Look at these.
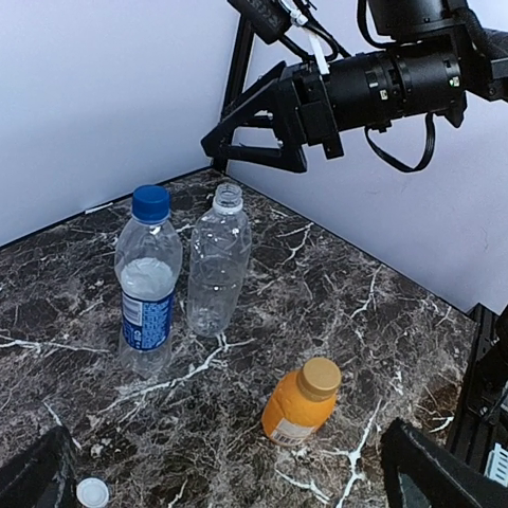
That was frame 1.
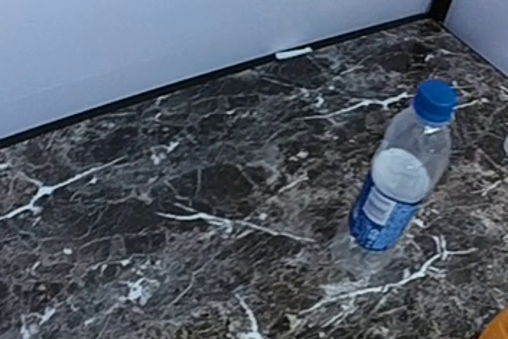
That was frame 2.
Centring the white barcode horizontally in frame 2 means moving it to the left.
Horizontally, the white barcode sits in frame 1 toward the left.
